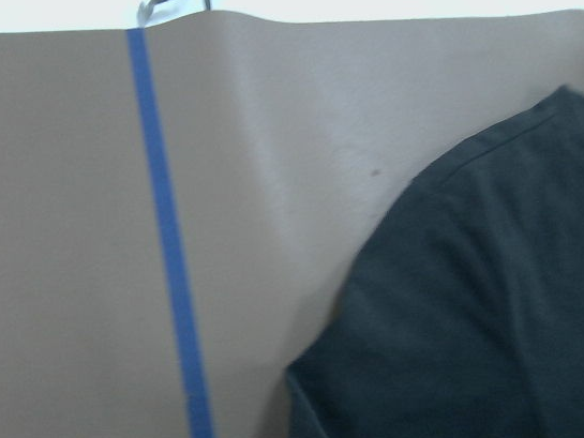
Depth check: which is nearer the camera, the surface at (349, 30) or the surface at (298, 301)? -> surface at (298, 301)
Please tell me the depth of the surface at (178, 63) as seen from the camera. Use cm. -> 29.6
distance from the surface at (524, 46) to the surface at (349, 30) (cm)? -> 13.8
